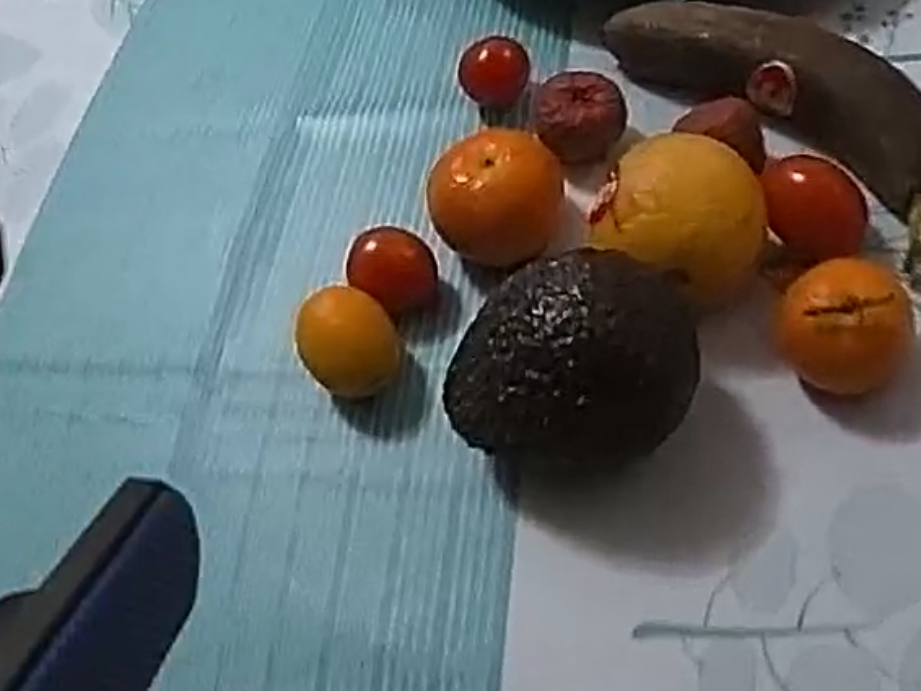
I'm about to grab the dark avocado. How wide is it? [cm] Format: JSON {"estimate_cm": 6}
Which is nearest the camera out of the dark avocado and the browned banana? Format: JSON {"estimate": "dark avocado"}
